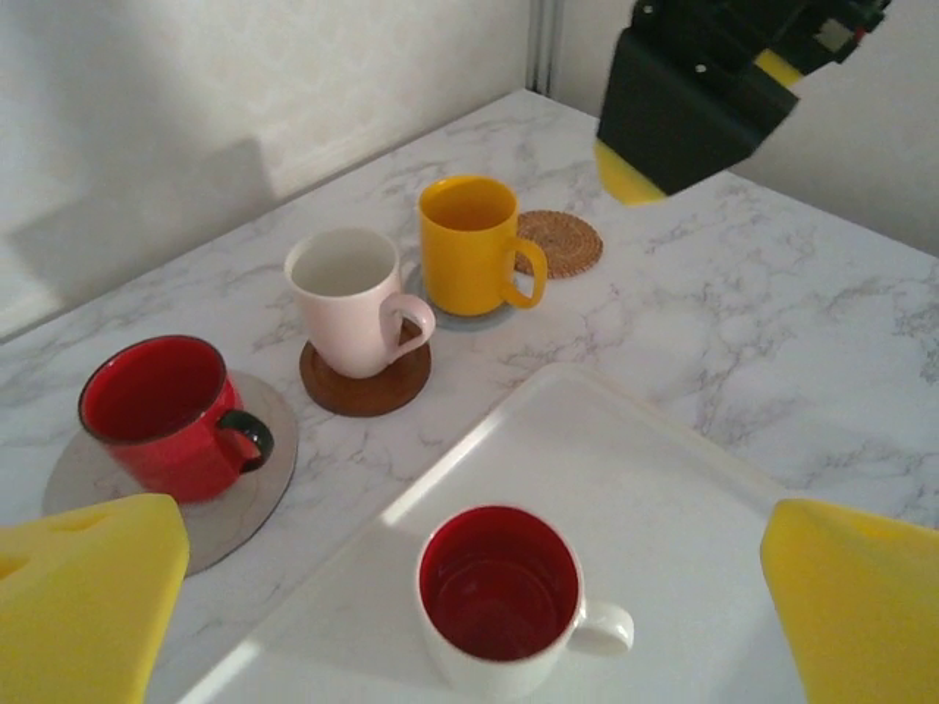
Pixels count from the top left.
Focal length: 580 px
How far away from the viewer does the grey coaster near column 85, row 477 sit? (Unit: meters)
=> Roughly 0.415 meters.
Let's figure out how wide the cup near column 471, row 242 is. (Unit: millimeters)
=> About 81 millimeters.
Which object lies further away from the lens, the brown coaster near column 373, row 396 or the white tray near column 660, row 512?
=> The brown coaster is the farther one.
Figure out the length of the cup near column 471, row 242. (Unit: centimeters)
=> It's 11.7 centimeters long.
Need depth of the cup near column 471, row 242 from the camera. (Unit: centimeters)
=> About 44.2 centimeters.
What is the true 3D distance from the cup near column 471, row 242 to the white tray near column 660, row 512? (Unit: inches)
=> Approximately 9.4 inches.
